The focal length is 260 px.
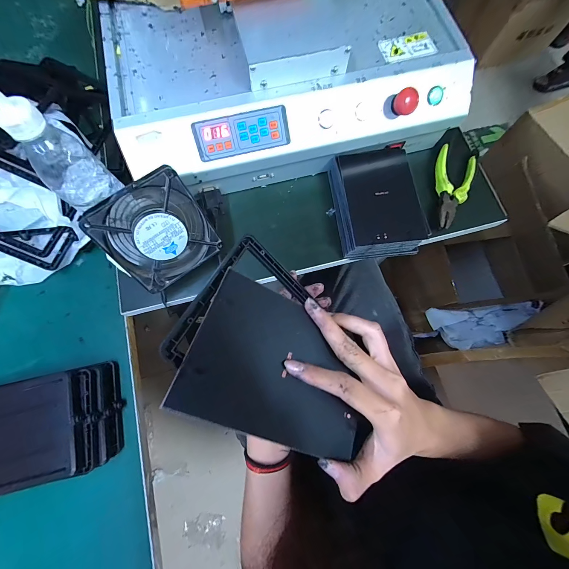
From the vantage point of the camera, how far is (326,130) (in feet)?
1.10

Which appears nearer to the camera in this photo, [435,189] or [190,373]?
[190,373]

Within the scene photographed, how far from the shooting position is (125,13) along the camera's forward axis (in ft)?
1.13

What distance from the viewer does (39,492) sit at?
1.201 ft

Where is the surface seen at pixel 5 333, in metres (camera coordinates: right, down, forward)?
(-0.401, 0.070, 0.369)

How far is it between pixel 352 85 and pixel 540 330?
49.4cm

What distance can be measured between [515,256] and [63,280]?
1054mm

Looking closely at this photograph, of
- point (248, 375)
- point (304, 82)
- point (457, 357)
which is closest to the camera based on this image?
point (248, 375)

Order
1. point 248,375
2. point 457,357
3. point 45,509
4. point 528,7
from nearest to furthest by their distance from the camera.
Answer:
point 248,375, point 45,509, point 457,357, point 528,7

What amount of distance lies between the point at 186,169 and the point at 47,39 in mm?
520

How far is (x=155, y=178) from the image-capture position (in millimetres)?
289

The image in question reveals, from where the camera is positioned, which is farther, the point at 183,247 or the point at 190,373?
the point at 183,247

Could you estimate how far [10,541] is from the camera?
32.9 centimetres

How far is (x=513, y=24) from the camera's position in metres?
1.31

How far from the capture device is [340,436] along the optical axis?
204mm

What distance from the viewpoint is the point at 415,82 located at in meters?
0.33

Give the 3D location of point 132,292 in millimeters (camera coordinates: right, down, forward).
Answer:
(-225, 12, 379)

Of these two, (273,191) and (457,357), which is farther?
(457,357)

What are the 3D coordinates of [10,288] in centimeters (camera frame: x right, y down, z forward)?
(-40.1, 0.5, 37.7)

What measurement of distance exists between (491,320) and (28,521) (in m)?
0.88

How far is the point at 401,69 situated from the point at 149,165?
337mm

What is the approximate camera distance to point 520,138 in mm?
688

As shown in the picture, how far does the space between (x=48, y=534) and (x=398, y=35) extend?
0.83 meters
